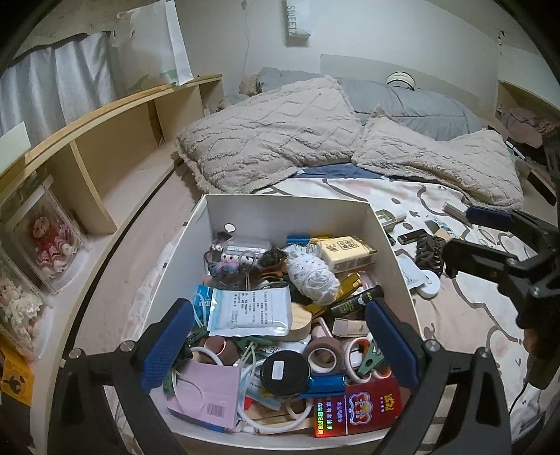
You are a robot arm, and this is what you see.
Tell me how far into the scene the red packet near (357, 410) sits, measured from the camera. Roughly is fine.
approximately 6 in

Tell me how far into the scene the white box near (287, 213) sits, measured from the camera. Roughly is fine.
approximately 13 in

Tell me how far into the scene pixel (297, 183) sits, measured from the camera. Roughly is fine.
approximately 21 in

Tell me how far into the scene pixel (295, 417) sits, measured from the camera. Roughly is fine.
approximately 7 in

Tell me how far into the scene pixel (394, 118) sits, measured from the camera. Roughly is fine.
approximately 29 in

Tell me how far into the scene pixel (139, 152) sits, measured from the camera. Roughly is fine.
approximately 29 in

